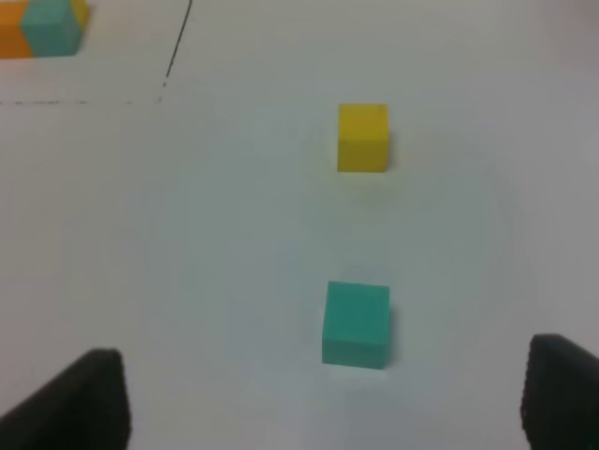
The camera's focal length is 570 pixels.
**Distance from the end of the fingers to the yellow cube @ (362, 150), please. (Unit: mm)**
333 mm.

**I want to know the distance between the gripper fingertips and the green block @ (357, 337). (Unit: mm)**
221 mm.

